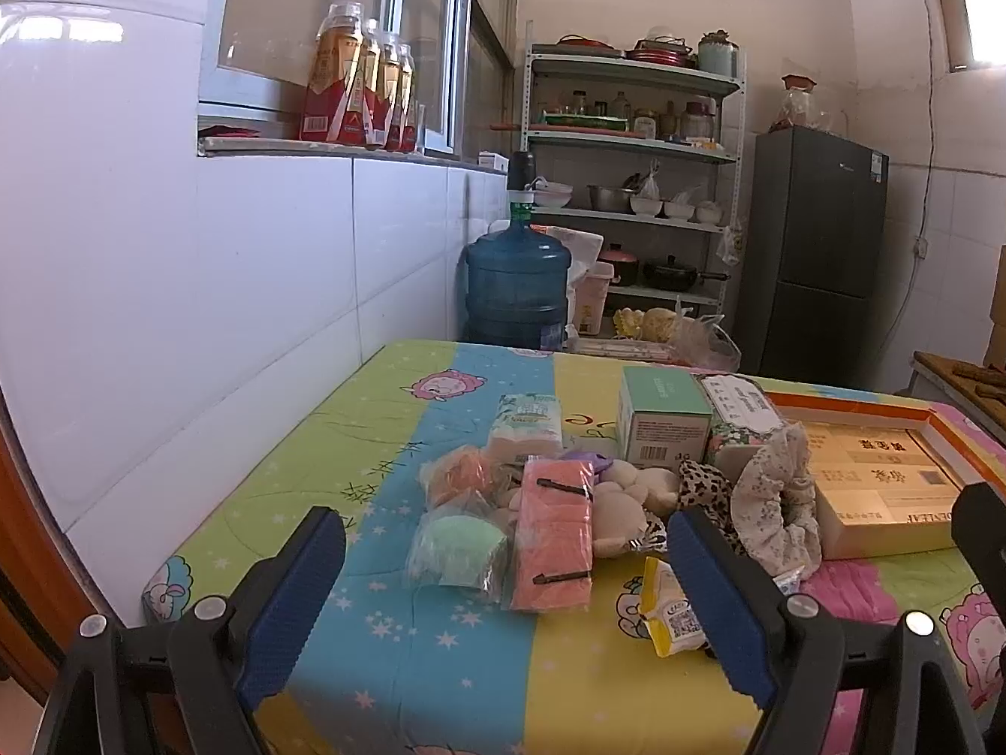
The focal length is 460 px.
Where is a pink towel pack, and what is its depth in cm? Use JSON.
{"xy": [552, 541], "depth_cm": 25.3}
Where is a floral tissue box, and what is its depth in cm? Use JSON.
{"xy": [738, 415], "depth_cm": 34.3}
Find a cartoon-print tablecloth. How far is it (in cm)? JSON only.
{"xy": [438, 671], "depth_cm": 20.3}
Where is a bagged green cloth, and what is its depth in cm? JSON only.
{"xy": [455, 548], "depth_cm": 24.5}
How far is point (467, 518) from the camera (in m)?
0.267
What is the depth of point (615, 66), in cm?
167.2
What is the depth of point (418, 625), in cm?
22.9
